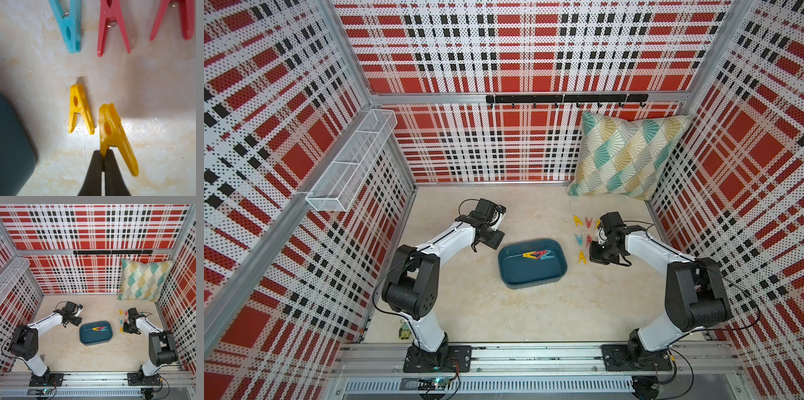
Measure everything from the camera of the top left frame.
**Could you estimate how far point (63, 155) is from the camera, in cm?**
Depth: 16.2 centimeters.

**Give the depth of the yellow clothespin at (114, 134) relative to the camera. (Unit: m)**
0.079 meters.

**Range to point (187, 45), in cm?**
9.0 centimeters from the camera.

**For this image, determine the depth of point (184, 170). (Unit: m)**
Approximately 0.121 meters.

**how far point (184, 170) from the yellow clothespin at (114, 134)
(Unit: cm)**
It's about 10.9 centimeters.

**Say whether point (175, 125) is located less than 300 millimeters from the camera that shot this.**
Yep.

